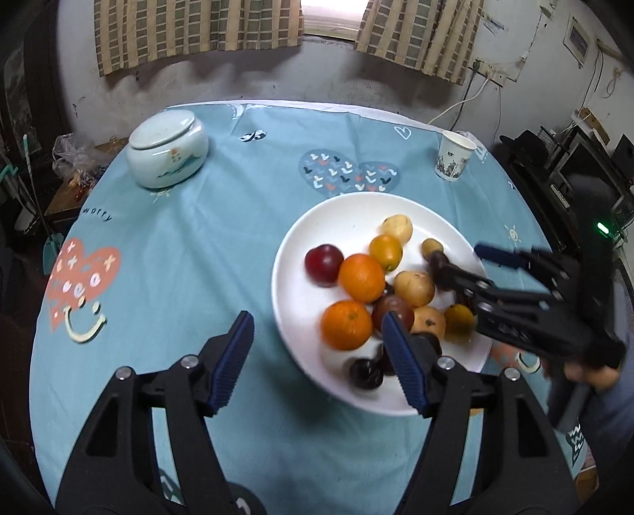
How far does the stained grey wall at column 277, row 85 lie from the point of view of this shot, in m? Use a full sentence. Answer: Seen from the camera, the stained grey wall at column 277, row 85 lies at a depth of 0.819 metres.
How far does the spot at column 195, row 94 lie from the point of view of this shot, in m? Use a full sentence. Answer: Seen from the camera, the spot at column 195, row 94 lies at a depth of 0.788 metres.
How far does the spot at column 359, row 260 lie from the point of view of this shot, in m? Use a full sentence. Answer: Seen from the camera, the spot at column 359, row 260 lies at a depth of 0.205 metres.
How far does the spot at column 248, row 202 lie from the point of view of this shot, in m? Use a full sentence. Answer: Seen from the camera, the spot at column 248, row 202 lies at a depth of 0.305 metres.
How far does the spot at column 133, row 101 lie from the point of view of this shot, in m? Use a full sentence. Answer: Seen from the camera, the spot at column 133, row 101 lies at a depth of 0.721 metres.
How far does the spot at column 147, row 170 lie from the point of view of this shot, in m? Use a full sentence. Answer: Seen from the camera, the spot at column 147, row 170 lies at a depth of 0.262 metres.
